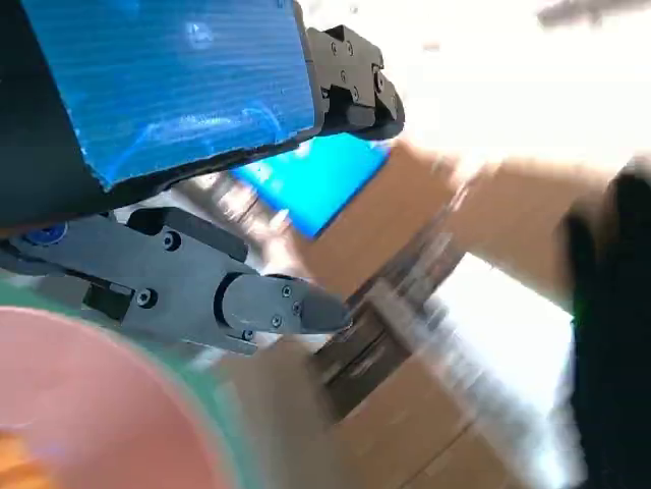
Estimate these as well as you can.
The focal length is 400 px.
Operator: Straight-line distance, the pink bowl at (93, 408) to the spot at (77, 389) in mm?
Robot: 16
Operator: what depth is the pink bowl at (93, 408) at
In mm, please.
Robot: 258
Operator: Check whether the distance from the camera to the spot at (128, 389) is below 140 mm. Reply YES or NO.
Robot: NO
Operator: Need to know the nearer one: the spot at (265, 268) or the spot at (142, 369).
Robot: spot at (142, 369)
Operator: the depth at the spot at (176, 400) in mm?
Robot: 269
Operator: For this image, determine the depth of the spot at (367, 148). In mm, please.
Robot: 1089
